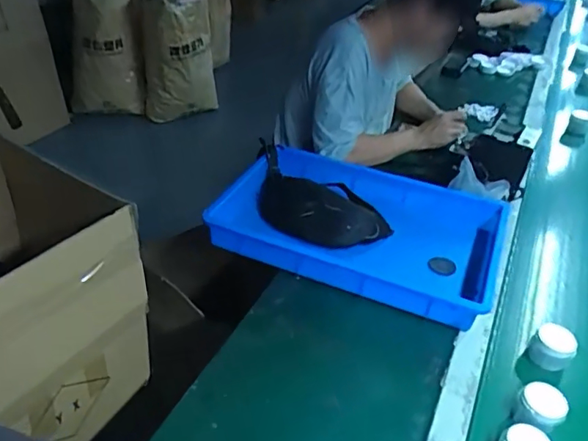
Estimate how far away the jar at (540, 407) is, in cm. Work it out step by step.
Edges: (516, 397), (567, 414)
True size ≈ 8.0 cm
Apparent size = √((567 − 516)² + (414 − 397)²) = 54 px
Focal length ≈ 540 px
Distance from the camera = focal length × true size ÷ apparent size = 540 × 8.0 ÷ 54 = 80.0 cm
